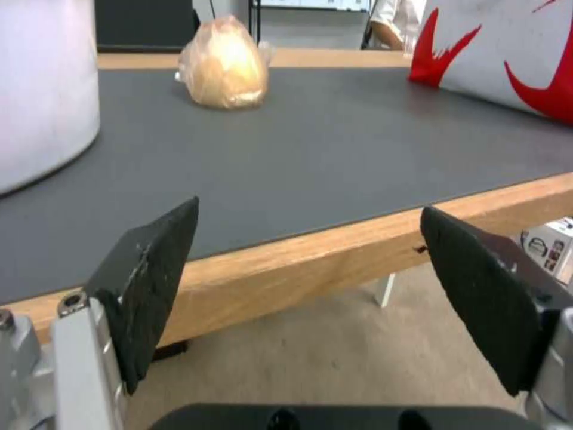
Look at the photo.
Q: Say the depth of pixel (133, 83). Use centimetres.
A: 36.7
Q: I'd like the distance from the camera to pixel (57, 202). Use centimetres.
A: 16.1
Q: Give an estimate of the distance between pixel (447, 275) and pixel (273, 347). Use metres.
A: 1.020
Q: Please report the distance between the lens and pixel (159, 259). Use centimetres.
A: 9.4
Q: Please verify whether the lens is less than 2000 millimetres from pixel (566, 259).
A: Yes.
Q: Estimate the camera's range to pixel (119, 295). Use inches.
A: 3.0
